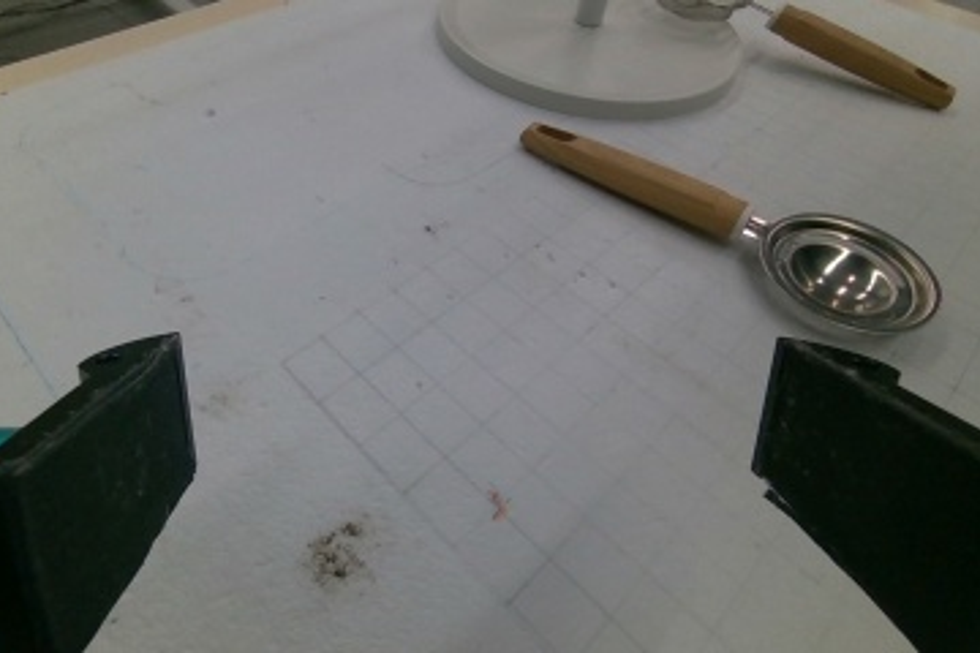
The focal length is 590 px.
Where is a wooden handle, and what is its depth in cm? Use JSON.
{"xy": [687, 199], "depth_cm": 28.2}
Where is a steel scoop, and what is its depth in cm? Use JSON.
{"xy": [839, 265], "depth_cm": 26.6}
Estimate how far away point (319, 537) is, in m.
0.191
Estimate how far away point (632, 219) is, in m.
0.297
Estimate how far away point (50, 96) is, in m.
0.342
